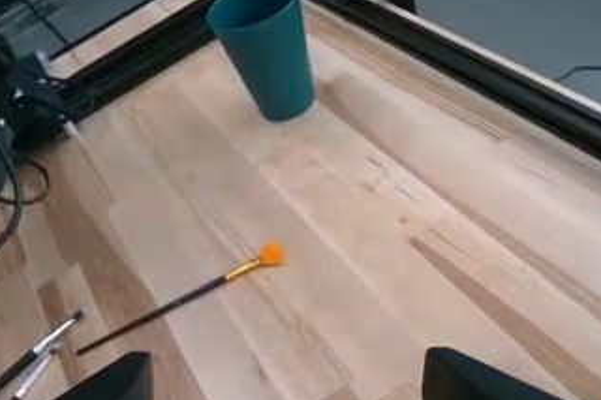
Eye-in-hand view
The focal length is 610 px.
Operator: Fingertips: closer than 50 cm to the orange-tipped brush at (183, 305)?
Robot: yes
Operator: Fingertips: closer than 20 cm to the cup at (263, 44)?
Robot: no
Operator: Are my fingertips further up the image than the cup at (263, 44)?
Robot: no
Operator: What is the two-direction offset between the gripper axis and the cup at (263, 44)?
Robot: right: 0.7 cm, up: 5.1 cm
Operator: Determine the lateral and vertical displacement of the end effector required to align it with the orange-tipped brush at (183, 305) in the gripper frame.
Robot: left: 5.6 cm, down: 13.8 cm
